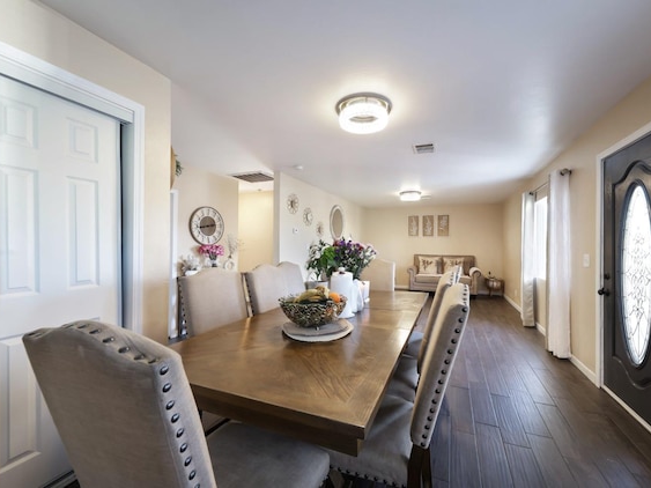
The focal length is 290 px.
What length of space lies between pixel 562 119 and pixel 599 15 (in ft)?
4.31

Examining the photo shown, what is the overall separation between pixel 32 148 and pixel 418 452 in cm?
209

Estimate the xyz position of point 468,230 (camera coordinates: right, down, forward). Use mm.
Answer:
(3658, -339, 7191)

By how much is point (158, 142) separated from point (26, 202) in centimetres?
76

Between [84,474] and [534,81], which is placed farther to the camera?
[534,81]

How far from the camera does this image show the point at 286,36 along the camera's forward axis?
60.8 inches

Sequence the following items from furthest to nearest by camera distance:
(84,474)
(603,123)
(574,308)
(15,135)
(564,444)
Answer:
(574,308), (603,123), (564,444), (15,135), (84,474)

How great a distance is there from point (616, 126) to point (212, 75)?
118 inches

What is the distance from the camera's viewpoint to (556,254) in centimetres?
298

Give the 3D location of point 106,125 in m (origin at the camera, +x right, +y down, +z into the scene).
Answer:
(-1.23, -0.67, 1.71)

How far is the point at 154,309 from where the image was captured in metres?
1.91

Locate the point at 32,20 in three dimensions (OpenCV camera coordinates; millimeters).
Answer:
(-1327, -1020, 1391)

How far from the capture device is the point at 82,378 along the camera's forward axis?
572 millimetres

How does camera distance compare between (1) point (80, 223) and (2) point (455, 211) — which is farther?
(2) point (455, 211)

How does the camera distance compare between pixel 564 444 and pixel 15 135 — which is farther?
pixel 564 444

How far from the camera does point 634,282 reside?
1963 millimetres

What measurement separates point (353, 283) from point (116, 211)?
58.2 inches

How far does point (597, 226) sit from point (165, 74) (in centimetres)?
350

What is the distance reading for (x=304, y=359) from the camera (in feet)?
3.84

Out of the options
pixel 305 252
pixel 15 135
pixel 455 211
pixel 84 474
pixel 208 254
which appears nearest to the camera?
pixel 84 474

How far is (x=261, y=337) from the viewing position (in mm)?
1459

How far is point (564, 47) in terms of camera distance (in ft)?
5.00

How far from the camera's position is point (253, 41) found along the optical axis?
1592 millimetres
